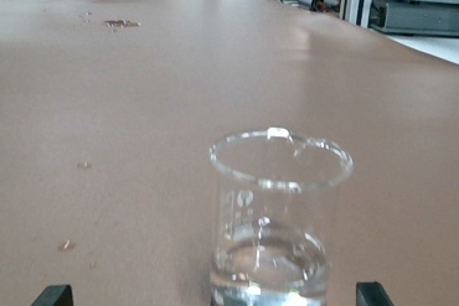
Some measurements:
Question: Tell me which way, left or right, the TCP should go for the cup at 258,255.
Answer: right

